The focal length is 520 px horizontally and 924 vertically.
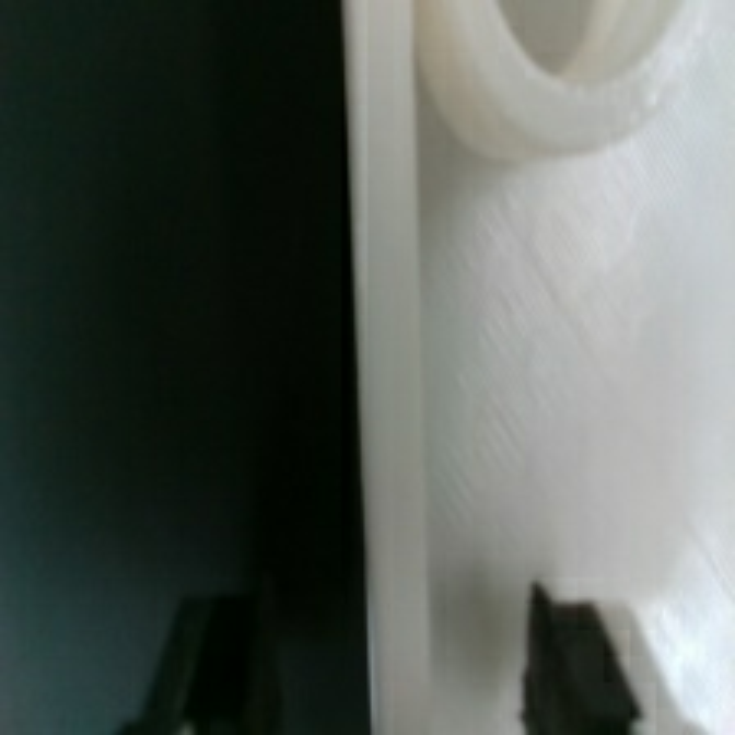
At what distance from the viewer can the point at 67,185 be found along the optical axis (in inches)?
3.45

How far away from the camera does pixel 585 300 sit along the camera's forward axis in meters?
0.10

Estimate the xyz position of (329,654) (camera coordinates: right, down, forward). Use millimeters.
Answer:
(-8, 32, 99)

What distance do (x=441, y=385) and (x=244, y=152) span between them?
4.2cm

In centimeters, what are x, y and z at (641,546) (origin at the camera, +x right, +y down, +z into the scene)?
(5.2, 2.0, 10.1)

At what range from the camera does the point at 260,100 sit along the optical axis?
89 millimetres

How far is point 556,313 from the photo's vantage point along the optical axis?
0.315 feet

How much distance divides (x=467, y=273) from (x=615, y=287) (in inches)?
1.09

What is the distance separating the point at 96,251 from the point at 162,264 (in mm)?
11

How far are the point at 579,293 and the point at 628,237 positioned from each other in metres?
0.01

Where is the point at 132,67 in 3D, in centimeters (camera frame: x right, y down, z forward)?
(-4.0, -2.8, 8.7)

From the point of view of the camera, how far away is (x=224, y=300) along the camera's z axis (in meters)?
0.09

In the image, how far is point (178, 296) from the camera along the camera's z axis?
0.09 meters

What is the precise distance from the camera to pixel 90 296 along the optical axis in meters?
0.09

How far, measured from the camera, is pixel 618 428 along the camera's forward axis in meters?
0.10

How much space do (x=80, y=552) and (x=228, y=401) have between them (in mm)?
31

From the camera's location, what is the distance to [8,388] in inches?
3.54
